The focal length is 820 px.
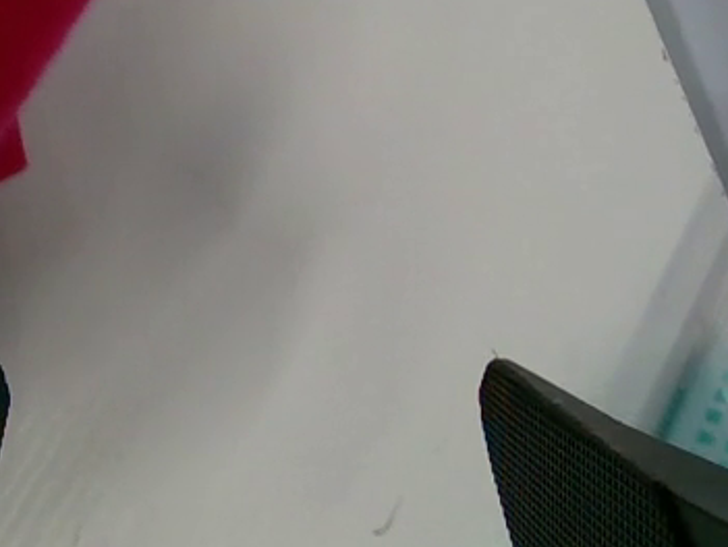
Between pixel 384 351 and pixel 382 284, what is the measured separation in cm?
2.1

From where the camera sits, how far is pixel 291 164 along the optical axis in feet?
0.635

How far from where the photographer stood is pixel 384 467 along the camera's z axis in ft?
0.816

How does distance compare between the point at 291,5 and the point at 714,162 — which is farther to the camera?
the point at 714,162

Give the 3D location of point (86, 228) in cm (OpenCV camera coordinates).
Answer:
(-5.6, -0.9, 15.7)

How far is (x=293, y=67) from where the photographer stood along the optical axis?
0.187 metres

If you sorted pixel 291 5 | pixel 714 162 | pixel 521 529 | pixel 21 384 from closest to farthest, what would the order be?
pixel 521 529, pixel 21 384, pixel 291 5, pixel 714 162

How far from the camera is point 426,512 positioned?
27.1 centimetres

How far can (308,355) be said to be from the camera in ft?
0.699

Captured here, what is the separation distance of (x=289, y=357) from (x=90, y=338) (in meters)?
0.059

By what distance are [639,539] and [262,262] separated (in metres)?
0.119

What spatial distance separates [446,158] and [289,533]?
0.114 meters

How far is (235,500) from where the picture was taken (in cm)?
20.6

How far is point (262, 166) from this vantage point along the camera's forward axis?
7.36 inches

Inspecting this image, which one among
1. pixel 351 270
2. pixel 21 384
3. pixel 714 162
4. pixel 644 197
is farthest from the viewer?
pixel 714 162

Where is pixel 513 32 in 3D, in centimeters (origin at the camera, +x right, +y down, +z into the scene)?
(4.3, -7.1, 24.6)

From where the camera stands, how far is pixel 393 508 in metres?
0.257

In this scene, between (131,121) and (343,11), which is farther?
(343,11)

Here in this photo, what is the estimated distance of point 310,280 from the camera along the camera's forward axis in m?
0.207

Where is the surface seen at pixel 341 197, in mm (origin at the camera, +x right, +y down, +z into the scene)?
(-6, -19, 208)

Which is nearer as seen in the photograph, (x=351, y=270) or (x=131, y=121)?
(x=131, y=121)

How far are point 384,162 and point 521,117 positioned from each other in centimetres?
6.2
